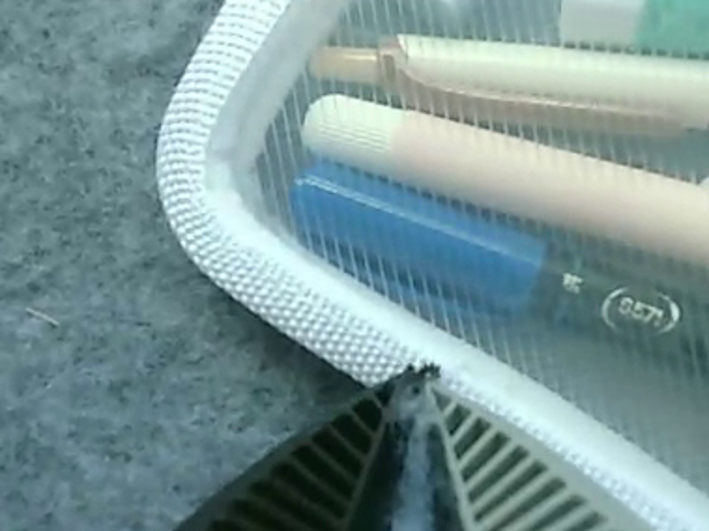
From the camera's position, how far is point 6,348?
0.482 ft

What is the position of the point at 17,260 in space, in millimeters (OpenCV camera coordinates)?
(-56, -1, 149)

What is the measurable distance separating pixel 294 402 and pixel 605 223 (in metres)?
0.058

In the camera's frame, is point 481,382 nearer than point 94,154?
Yes

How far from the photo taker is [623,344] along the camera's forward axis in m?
0.130

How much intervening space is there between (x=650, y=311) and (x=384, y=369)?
43 millimetres

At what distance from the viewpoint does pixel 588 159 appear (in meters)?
0.133

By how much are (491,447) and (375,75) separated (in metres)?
0.066

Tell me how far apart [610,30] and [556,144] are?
0.069 ft

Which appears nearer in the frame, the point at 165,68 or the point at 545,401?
the point at 545,401

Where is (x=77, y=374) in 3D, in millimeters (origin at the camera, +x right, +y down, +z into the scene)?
(-45, 18, 144)

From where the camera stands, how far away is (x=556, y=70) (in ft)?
0.450

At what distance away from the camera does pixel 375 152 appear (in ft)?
0.460

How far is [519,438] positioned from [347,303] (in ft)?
0.111

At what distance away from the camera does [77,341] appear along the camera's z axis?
145 millimetres

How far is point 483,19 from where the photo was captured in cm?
14.1

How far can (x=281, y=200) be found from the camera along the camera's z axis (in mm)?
143

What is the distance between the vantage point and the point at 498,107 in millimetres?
138

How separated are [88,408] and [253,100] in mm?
57

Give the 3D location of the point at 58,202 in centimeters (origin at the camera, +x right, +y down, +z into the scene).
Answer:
(-4.9, -1.1, 14.9)
